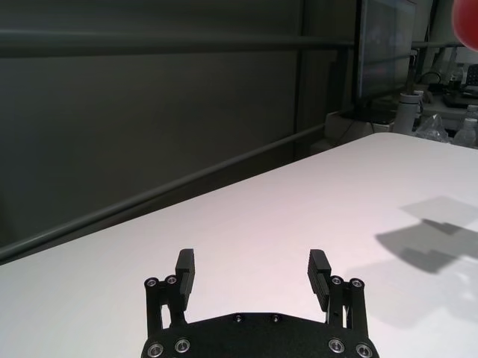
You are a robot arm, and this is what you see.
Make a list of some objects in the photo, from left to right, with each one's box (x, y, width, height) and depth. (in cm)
monitor: [353, 0, 62, 104]; 103.5 cm
clear plastic bag: [415, 114, 35, 29]; 102.7 cm
clear plastic bottle: [448, 64, 16, 27]; 195.5 cm
clear plastic bottle: [453, 118, 25, 30]; 91.8 cm
black keyboard: [465, 65, 13, 22]; 240.0 cm

